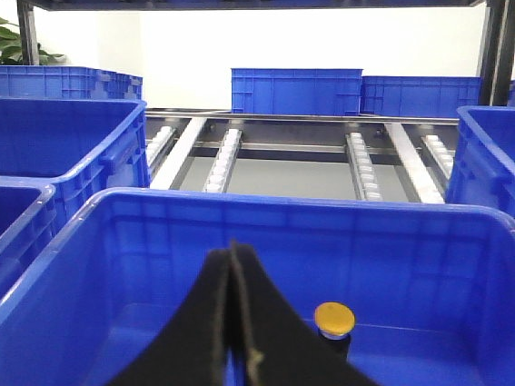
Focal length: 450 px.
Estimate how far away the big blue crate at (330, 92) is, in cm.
148.4
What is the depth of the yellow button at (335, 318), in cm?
42.8
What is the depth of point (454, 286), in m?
0.483
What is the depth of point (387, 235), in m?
0.470
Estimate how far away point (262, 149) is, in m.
1.149
